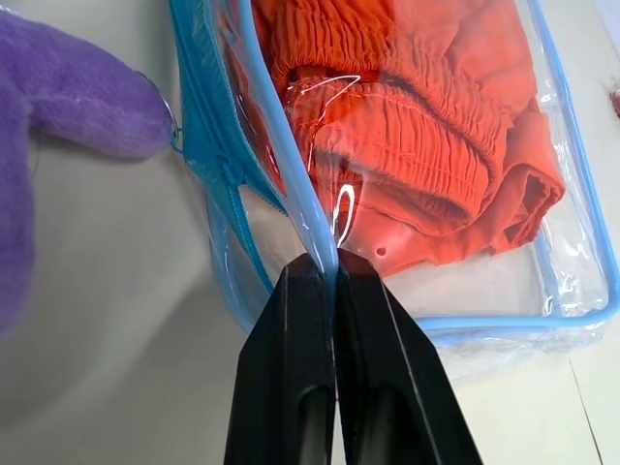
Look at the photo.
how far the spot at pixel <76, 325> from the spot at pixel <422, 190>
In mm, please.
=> The distance is about 113 mm.
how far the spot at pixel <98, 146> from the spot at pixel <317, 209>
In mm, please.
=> The distance is about 76 mm.
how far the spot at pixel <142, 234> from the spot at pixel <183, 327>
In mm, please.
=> The distance is about 32 mm.
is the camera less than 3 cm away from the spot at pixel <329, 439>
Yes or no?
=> No.
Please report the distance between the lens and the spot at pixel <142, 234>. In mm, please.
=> Roughly 122 mm.
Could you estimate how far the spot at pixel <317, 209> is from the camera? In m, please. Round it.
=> About 0.09 m.
